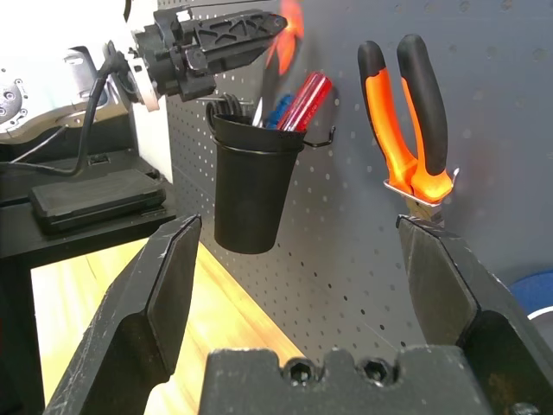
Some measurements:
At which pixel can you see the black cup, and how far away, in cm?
(258,181), 29.1 cm
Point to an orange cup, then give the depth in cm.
I'd need a view that shows the orange cup, and this one doesn't.
